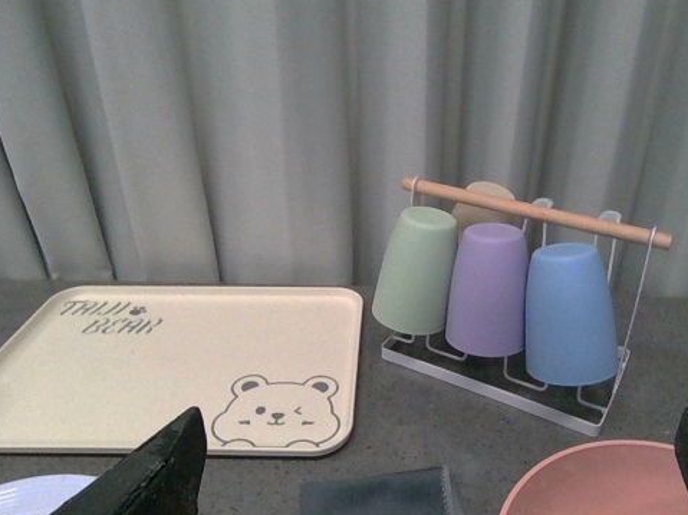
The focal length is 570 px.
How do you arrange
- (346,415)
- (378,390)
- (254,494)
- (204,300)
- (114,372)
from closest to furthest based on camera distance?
(254,494)
(346,415)
(378,390)
(114,372)
(204,300)

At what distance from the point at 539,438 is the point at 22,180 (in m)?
0.65

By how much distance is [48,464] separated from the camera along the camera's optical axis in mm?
495

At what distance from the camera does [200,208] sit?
0.72m

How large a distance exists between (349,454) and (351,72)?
41.5 cm

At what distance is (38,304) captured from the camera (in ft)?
2.40

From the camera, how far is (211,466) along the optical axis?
1.579 ft

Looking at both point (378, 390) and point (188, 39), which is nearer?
point (378, 390)

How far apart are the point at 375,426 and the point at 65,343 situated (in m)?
0.37

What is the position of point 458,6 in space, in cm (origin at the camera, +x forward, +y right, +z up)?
(62.2, 12.4, 26.9)

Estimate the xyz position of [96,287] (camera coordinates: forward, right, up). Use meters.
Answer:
(0.746, -0.313, -0.039)

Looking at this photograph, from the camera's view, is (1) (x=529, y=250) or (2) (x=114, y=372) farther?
(2) (x=114, y=372)

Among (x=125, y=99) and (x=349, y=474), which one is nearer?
(x=349, y=474)

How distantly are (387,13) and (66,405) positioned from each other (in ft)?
1.67

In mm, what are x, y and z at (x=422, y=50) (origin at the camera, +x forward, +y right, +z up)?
(615, 84, 219)

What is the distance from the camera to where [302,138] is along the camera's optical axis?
66.1 centimetres

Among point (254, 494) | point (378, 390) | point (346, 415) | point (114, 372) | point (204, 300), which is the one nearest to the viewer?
point (254, 494)

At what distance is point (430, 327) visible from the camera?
0.54 metres

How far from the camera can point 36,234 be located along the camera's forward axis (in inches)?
29.65

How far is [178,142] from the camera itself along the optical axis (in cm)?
67.6

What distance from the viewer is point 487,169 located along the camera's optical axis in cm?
69.0

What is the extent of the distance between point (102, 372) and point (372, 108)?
0.41 metres

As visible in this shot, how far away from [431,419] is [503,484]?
0.09m
